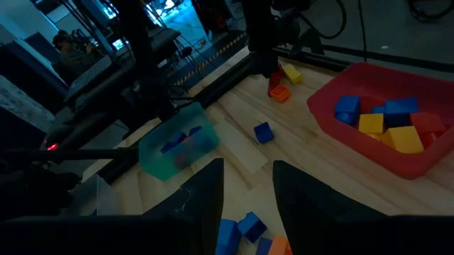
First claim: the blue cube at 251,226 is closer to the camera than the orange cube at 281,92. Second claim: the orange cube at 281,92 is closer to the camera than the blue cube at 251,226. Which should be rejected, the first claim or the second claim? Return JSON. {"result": "the second claim"}
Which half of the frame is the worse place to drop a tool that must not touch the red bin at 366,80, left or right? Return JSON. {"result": "right"}
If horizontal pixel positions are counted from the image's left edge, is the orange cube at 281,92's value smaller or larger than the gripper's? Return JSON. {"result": "larger"}
